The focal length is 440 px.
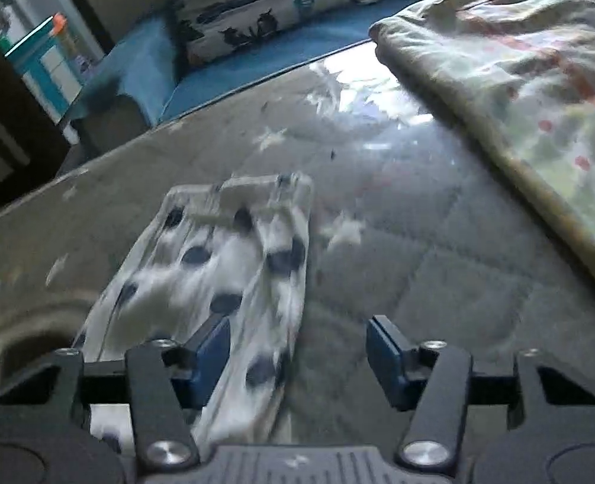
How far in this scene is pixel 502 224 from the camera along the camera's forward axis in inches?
7.74

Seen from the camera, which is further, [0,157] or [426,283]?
[0,157]

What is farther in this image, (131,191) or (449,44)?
(131,191)

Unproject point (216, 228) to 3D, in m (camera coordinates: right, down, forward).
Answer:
(-0.051, -0.008, 0.273)

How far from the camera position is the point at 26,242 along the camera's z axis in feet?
1.23

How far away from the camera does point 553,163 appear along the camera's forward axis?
190 mm

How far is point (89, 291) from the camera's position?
0.934 ft

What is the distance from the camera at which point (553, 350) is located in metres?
0.15

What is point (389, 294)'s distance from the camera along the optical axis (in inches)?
7.80

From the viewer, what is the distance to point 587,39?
0.23 meters

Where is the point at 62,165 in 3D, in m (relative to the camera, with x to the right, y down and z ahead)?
(-1.384, -0.436, 2.313)

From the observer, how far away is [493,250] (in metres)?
0.19

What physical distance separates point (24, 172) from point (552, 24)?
2693 millimetres

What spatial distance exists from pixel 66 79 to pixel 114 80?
7.617 feet

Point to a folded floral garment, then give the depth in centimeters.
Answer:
(592, 138), 18.9 centimeters

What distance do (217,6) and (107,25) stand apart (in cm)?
66.9

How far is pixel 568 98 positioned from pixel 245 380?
23.2 centimetres

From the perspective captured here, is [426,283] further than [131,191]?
No
